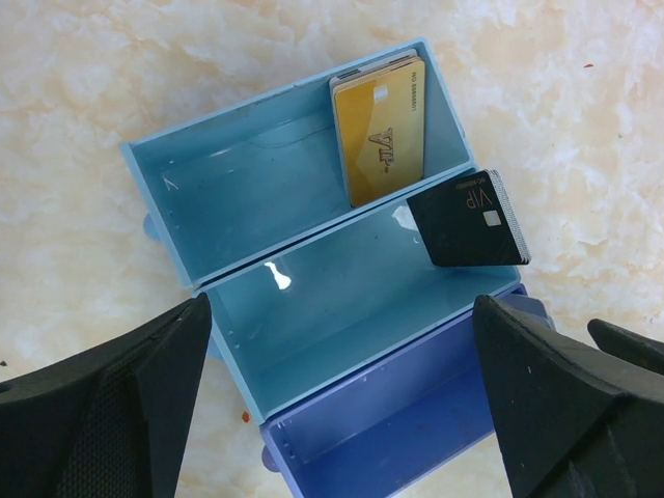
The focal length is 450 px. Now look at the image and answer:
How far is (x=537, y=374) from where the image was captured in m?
0.098

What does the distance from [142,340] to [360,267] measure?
21.4 cm

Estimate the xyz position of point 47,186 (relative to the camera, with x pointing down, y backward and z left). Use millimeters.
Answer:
(-37, -268, 170)

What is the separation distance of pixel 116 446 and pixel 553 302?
0.337 metres

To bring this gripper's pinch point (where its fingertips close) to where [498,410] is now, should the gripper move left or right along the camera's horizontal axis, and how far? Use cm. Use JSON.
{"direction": "right", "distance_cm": 4.4}

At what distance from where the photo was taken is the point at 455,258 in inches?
11.47

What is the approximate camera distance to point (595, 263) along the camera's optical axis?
1.159ft

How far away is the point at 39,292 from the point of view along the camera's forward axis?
26.9 cm

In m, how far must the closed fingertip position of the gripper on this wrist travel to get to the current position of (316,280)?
0.153

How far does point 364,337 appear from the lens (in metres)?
0.273

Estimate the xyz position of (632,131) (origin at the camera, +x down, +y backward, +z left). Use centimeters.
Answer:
(-9.6, -35.6, -24.4)

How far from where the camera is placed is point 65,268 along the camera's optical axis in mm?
272

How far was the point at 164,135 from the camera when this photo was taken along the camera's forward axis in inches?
8.33

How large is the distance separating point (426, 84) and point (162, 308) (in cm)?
21.1

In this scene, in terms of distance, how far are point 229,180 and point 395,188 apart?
108 mm

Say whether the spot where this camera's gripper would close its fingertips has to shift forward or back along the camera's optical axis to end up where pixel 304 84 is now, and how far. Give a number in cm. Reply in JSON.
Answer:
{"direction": "forward", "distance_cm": 7.2}

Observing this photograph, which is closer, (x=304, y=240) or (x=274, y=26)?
(x=304, y=240)

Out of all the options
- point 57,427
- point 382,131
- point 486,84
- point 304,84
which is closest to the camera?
point 57,427

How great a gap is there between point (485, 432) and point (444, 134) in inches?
6.90

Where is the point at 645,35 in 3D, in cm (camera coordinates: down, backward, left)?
(-17.4, -35.6, -25.5)

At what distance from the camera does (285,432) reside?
0.982 ft

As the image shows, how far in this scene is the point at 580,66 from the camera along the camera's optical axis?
1.128ft

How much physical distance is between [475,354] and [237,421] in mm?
177

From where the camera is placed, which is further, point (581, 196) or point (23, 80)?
point (581, 196)

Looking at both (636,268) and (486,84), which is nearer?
(486,84)

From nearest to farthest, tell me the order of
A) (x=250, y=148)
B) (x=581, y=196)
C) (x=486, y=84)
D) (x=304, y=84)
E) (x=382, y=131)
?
(x=304, y=84) < (x=382, y=131) < (x=250, y=148) < (x=486, y=84) < (x=581, y=196)

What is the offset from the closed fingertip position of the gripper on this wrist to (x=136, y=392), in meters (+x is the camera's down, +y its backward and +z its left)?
(0.011, 0.054, 0.044)
